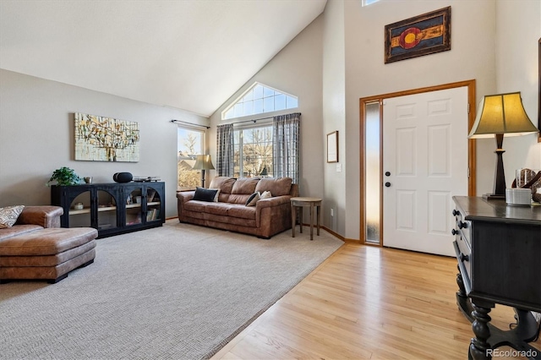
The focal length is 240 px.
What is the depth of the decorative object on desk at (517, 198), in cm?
128.3
